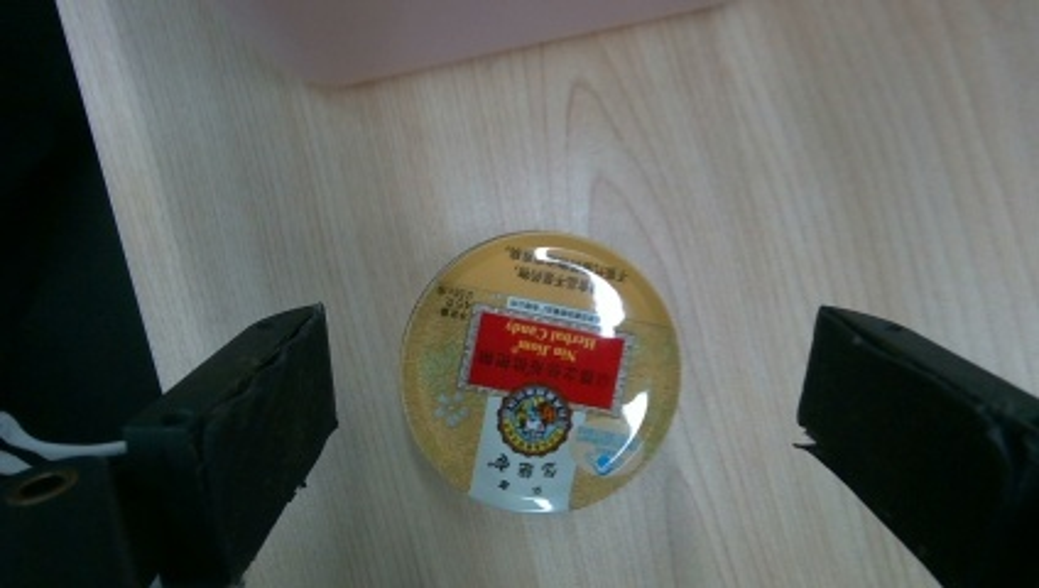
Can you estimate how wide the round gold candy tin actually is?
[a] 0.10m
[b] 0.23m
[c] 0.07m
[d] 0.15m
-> c
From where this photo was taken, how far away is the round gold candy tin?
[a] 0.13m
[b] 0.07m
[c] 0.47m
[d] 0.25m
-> a
